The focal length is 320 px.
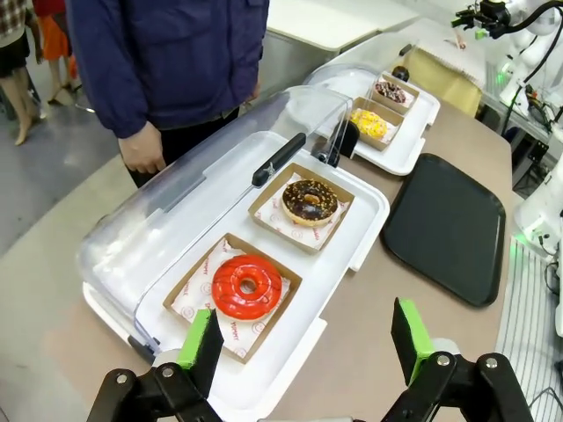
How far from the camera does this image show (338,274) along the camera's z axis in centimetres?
47.1

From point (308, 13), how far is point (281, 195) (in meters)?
1.198

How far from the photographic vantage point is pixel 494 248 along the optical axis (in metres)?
0.575

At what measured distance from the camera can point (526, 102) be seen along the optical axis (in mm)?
1157

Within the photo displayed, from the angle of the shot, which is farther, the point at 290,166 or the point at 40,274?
the point at 40,274

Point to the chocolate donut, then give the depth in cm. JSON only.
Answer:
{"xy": [310, 201], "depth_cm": 52.6}

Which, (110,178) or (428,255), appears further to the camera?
(110,178)

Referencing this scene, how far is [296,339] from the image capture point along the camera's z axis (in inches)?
15.69

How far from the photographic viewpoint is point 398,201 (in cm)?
59.6

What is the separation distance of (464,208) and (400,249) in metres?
0.228

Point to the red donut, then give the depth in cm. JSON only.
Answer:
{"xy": [246, 285], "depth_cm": 43.0}

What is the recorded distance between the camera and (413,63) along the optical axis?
1243 mm

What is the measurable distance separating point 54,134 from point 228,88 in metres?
1.949

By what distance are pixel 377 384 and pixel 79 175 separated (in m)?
1.919

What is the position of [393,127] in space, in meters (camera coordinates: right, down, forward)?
(0.285, -0.225, 0.754)

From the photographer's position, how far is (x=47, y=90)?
6.984 feet

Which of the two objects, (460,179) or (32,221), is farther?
(32,221)

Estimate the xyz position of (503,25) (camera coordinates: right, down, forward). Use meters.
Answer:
(0.603, -0.515, 0.599)

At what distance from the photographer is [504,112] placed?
44.86 inches
